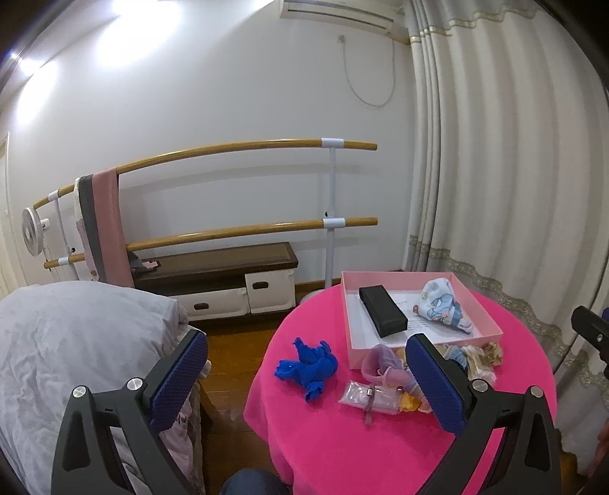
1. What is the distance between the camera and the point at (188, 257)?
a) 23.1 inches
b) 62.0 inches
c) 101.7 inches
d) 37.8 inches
b
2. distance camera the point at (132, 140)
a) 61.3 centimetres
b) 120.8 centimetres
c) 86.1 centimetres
b
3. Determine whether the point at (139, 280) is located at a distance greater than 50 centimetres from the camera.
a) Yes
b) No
a
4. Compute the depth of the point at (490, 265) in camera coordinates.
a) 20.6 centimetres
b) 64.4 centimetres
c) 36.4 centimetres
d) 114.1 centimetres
d
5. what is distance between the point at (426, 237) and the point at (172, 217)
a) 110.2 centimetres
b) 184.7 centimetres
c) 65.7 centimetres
b
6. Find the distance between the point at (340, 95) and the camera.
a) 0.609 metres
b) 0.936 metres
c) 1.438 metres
c
